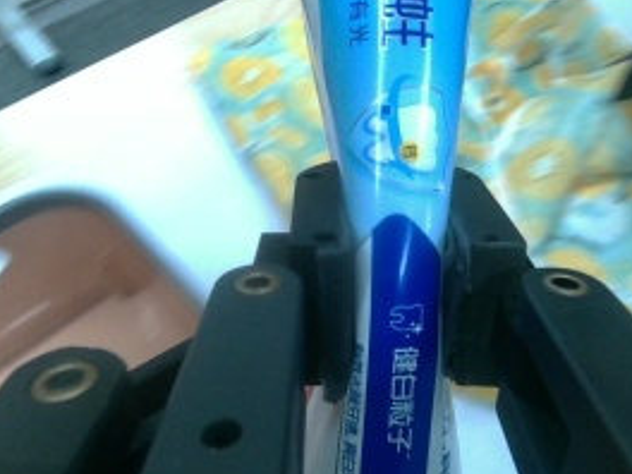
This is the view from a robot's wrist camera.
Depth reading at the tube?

8.8 centimetres

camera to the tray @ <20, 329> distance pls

29.0 centimetres

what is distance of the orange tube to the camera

no orange tube in this image

